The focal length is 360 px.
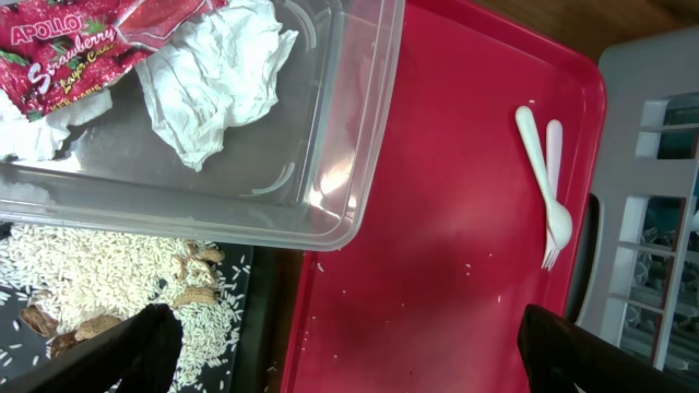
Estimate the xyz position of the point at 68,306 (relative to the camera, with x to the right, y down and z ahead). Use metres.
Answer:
(-0.184, 0.071, 0.229)

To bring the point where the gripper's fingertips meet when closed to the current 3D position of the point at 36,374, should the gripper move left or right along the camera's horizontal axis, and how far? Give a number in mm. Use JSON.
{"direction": "left", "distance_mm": 52}

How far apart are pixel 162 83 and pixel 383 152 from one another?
0.566 ft

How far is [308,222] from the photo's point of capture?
221 millimetres

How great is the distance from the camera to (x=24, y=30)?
0.186m

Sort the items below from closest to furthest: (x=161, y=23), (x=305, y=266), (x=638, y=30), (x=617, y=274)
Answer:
(x=161, y=23) < (x=305, y=266) < (x=617, y=274) < (x=638, y=30)

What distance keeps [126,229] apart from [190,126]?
0.340ft

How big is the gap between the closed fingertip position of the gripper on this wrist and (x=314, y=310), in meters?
0.209

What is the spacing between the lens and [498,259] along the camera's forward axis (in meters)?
0.360

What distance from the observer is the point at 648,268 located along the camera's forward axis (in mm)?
331

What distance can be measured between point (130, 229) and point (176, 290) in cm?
11.6

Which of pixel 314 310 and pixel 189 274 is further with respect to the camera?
pixel 314 310

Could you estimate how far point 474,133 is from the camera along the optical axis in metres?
0.336

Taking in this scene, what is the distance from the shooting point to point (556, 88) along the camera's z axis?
0.367m

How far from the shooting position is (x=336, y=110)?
26.9cm

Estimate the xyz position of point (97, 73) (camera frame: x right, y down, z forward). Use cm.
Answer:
(-14.1, -6.9, 19.6)

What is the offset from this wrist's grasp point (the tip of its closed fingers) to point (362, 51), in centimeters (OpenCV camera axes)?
(0.8, -11.8, 11.0)

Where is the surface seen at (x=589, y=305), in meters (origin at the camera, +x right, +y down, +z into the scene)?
(0.253, 0.113, 0.370)

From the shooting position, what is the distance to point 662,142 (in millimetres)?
327

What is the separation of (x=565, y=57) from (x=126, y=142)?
0.402 m

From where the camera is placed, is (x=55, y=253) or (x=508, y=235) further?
(x=508, y=235)

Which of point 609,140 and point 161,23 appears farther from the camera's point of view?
point 609,140

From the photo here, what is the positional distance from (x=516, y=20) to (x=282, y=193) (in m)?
0.283

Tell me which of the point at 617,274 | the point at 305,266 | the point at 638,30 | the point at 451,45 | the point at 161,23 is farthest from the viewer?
the point at 638,30

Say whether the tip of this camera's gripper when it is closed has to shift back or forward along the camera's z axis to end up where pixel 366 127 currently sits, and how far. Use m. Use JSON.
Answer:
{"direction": "forward", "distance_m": 0.095}

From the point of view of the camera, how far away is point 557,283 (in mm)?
385

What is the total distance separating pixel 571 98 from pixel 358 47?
0.933ft
